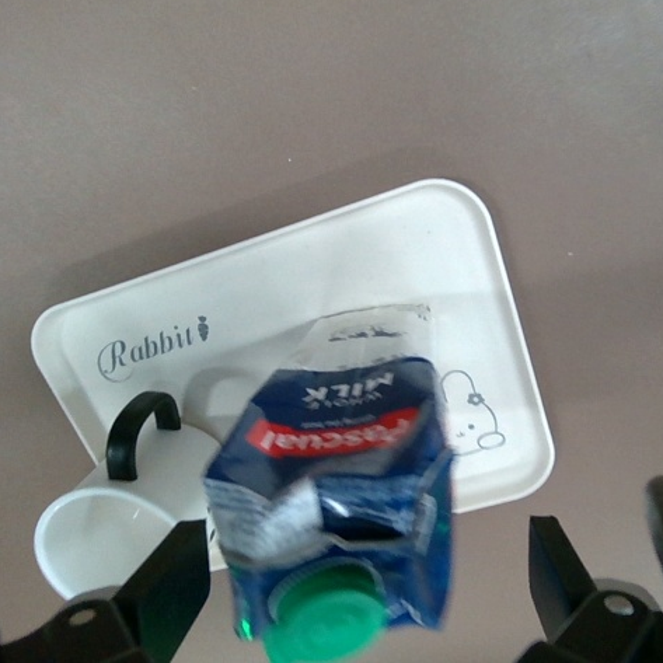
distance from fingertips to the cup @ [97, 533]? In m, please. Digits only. 0.25
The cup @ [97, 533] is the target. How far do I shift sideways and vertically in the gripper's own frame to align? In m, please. 0.18 left / 0.08 down
